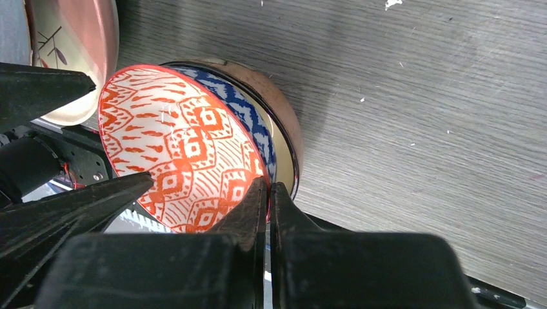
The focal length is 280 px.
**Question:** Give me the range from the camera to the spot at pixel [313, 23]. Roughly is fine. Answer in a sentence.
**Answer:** The spot at pixel [313, 23] has a depth from the camera of 18 centimeters.

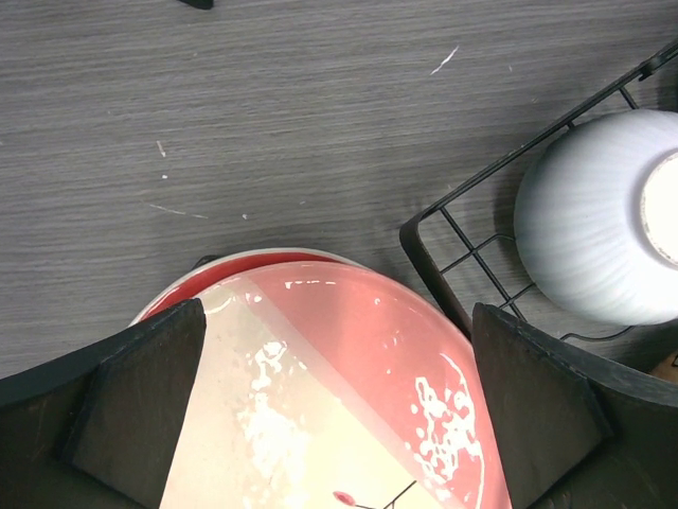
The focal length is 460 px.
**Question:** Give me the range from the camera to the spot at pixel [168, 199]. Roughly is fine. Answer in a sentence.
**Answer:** The spot at pixel [168, 199] has a depth from the camera of 29 centimeters.

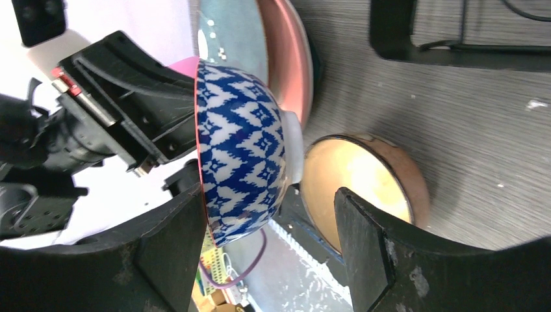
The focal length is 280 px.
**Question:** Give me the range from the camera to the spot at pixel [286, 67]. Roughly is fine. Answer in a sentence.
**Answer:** The spot at pixel [286, 67] has a depth from the camera of 29 centimeters.

